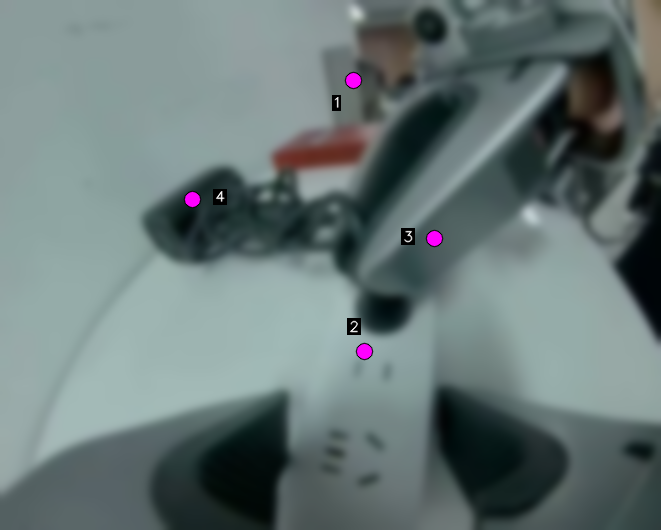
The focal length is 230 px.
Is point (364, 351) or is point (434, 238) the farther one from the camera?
point (364, 351)

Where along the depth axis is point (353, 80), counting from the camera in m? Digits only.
0.852

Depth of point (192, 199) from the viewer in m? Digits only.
0.217

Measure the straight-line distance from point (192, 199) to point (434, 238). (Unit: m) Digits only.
0.235

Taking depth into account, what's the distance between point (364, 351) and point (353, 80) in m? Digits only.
1.133

